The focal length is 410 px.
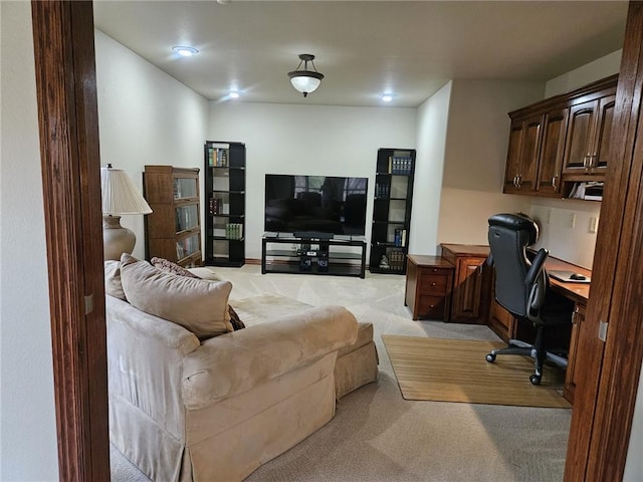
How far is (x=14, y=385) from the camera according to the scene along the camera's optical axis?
125 cm

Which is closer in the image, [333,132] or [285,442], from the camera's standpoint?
[285,442]

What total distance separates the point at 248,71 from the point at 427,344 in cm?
326

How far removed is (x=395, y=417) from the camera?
248 centimetres

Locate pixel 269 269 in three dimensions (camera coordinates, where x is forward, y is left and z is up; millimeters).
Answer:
(5930, 745, -412)

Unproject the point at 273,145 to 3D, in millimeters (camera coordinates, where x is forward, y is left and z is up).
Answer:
(6238, 723, 1453)

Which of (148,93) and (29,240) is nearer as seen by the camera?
(29,240)

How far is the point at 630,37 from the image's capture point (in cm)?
119

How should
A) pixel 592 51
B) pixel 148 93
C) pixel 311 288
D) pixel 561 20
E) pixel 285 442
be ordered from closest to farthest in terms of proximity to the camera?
1. pixel 285 442
2. pixel 561 20
3. pixel 592 51
4. pixel 148 93
5. pixel 311 288

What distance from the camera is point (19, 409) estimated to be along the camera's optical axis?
127cm

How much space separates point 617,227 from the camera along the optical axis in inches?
47.7

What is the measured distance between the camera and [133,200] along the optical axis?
294 cm

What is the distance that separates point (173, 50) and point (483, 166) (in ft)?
10.8

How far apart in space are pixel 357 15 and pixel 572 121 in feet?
6.15

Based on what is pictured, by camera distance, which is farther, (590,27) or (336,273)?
(336,273)

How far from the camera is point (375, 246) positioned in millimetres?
6285

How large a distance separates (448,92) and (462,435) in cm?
348

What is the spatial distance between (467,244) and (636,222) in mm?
3528

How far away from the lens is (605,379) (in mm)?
1262

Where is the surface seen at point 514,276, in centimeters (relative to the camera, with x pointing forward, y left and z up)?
(304, -143, -26)

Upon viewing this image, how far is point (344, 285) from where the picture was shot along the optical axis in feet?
17.8

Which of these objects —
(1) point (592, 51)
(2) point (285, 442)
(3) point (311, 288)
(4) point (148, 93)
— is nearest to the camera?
(2) point (285, 442)

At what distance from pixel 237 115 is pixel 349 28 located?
3.55m
